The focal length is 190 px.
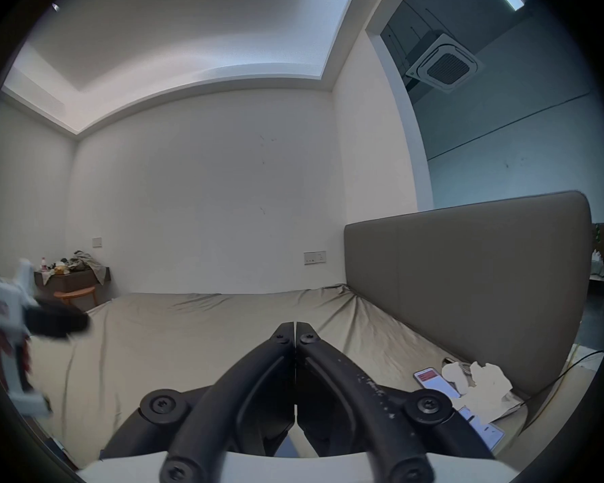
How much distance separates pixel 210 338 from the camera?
74.1 cm

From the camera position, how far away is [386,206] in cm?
99.9

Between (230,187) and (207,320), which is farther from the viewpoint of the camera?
(230,187)

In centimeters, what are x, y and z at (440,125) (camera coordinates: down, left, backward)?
(-267.9, -324.3, -317.9)

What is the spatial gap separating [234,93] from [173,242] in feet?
4.87

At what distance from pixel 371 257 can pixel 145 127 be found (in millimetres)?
2325

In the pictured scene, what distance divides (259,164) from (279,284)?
989mm

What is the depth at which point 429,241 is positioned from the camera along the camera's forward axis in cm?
60.5

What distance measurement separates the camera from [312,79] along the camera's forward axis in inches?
54.00

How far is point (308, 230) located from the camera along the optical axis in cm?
152.9

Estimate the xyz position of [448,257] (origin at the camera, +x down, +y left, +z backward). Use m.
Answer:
(0.054, -0.481, -0.512)

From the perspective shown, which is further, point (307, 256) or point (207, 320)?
point (307, 256)

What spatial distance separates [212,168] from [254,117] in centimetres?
58.6

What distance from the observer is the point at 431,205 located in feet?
2.50

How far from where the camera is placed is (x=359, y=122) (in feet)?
3.77

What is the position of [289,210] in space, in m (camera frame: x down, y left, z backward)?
(-0.242, 0.095, -1.504)

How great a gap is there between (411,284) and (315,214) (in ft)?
3.22

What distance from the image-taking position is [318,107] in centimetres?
152.7

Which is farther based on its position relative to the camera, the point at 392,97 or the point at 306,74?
the point at 306,74

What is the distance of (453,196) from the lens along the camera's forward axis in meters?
3.60

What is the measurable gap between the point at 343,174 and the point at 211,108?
54.27 inches
